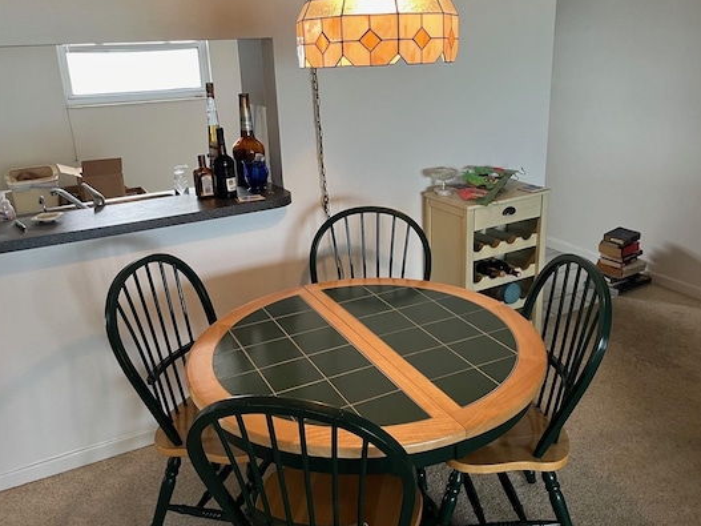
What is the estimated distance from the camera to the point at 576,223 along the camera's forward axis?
4504mm

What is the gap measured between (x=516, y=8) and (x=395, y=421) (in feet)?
7.21

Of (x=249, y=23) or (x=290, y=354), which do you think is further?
(x=249, y=23)

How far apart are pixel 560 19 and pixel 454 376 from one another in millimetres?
3427

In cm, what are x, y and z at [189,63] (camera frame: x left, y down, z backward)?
(101, -125, -396)

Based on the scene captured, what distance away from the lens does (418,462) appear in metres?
1.45

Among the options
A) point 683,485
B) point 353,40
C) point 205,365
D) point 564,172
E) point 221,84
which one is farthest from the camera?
point 564,172

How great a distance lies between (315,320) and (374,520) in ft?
2.20

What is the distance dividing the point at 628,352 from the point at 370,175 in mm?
1591

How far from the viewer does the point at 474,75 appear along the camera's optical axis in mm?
2907

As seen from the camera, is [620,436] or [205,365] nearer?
[205,365]

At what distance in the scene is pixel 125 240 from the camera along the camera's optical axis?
7.75 feet

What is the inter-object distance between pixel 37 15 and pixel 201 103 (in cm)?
213

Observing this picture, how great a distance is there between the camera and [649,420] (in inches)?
103

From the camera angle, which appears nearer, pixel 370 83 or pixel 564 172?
pixel 370 83

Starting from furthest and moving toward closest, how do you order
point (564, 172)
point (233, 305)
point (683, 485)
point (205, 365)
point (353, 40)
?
point (564, 172), point (233, 305), point (683, 485), point (205, 365), point (353, 40)

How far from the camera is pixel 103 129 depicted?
429cm

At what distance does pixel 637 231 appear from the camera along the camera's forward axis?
4071 millimetres

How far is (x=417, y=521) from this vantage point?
4.93ft

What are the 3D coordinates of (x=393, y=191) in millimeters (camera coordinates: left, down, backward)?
(-193, -327, -2882)

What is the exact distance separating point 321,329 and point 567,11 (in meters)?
3.29

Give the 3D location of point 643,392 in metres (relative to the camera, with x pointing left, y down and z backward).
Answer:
(-1.30, 0.57, -2.82)

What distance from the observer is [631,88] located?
3914 millimetres
